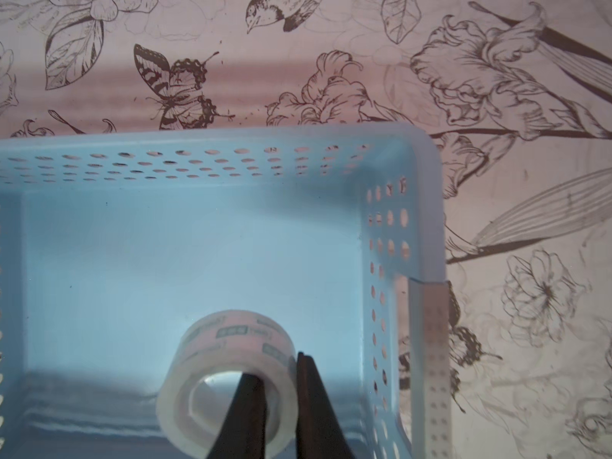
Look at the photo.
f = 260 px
Q: Say which is nearer to the lens: the surface at (586,93) or the colourless tape roll at pixel (233,342).
A: The colourless tape roll at pixel (233,342), I think.
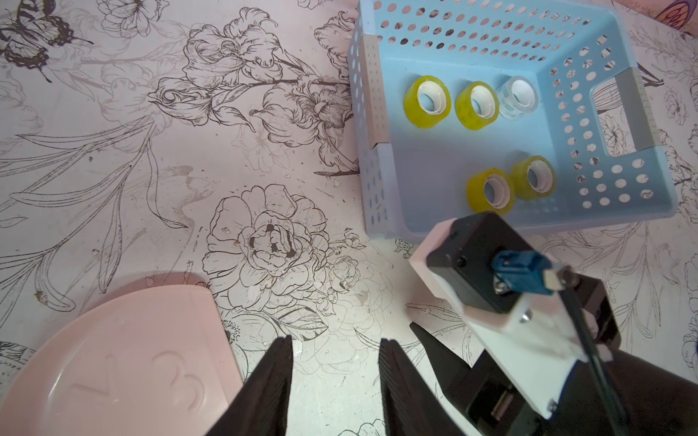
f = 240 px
Q: Say which is nearer to the lens: the surface at (510,128) or the surface at (354,369).
A: The surface at (354,369), I think.
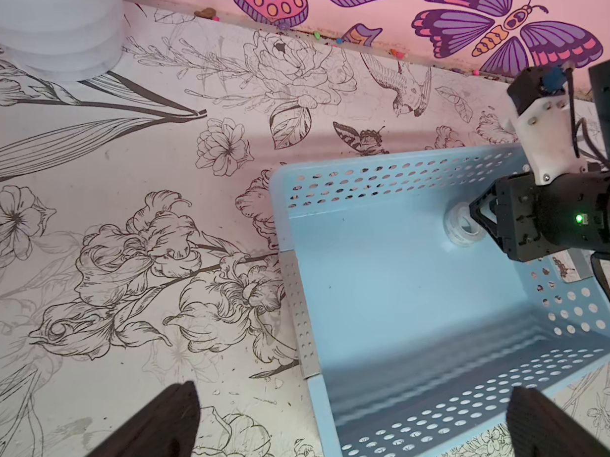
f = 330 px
Q: Say which is nearer to the lens: the surface at (480,423) or the surface at (211,317).
A: The surface at (480,423), I think.
